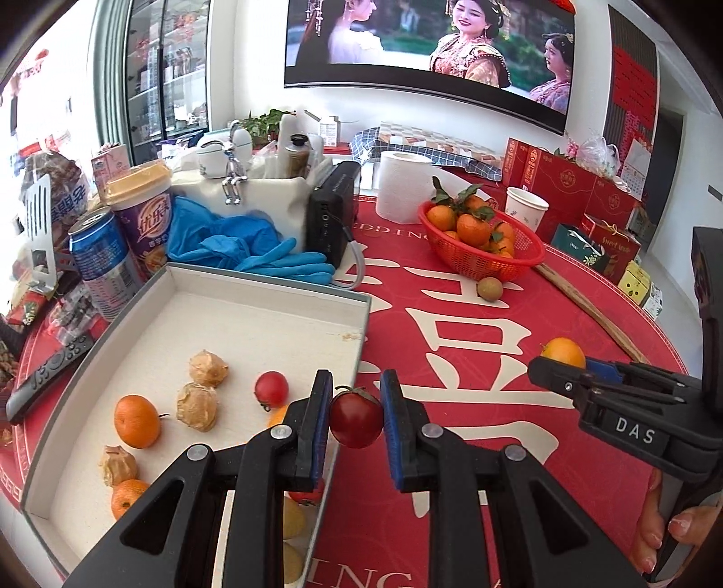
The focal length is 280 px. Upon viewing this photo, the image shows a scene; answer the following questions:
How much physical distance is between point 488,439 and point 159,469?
22.7 centimetres

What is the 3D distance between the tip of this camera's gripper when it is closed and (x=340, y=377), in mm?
69

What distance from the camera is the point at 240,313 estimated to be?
23.7 centimetres

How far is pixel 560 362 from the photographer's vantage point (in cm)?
13.4

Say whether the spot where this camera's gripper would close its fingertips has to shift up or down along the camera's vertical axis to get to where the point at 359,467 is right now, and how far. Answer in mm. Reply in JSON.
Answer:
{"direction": "down", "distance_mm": 62}

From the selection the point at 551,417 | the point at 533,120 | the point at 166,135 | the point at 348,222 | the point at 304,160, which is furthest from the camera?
the point at 166,135

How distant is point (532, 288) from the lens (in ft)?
0.996

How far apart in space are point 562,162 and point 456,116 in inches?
30.08

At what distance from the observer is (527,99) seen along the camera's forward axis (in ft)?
3.647

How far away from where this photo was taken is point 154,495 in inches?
1.78

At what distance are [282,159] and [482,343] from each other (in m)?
0.252

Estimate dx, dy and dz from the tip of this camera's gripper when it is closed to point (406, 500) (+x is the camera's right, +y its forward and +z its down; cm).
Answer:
(3.1, 0.6, 7.9)

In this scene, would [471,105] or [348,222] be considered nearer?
[348,222]

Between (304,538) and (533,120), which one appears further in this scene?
(533,120)

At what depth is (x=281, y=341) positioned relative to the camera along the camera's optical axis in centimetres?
21.7

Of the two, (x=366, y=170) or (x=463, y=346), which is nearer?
(x=463, y=346)

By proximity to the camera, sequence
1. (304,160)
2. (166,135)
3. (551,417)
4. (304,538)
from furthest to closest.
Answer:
(166,135)
(304,160)
(551,417)
(304,538)

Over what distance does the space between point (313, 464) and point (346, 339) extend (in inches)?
6.19

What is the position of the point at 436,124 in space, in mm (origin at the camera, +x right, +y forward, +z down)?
(527, 1446, -1188)

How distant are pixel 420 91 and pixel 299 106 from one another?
795mm

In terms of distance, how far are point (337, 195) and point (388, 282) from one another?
0.105 m

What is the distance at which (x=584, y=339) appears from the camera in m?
0.240

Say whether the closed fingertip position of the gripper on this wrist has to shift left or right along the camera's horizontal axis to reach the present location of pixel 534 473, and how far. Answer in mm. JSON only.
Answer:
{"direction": "right", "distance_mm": 49}

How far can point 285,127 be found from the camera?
0.221 m

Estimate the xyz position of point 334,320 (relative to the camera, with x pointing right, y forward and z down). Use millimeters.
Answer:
(-17, 234, 10)

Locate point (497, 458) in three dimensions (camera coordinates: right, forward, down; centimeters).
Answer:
(4.3, 6.7, 4.5)

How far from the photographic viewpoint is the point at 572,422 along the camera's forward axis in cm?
16.8
